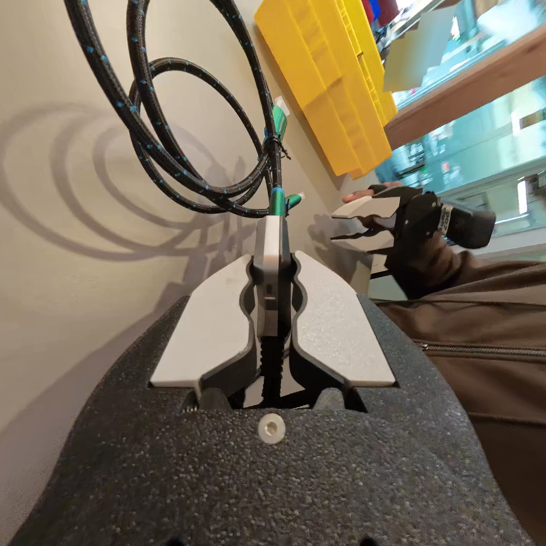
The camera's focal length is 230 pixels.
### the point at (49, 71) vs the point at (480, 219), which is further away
The point at (480, 219) is deeper.

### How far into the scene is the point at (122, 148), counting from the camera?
173 millimeters from the camera.

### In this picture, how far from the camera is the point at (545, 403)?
I'd estimate 224 millimeters.

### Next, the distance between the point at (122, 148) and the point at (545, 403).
I'd say 442 millimeters.

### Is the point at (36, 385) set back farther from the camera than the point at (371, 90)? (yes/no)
no

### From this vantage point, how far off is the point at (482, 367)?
275 millimeters, roughly.

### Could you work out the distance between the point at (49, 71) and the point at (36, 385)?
The distance is about 193 millimeters.

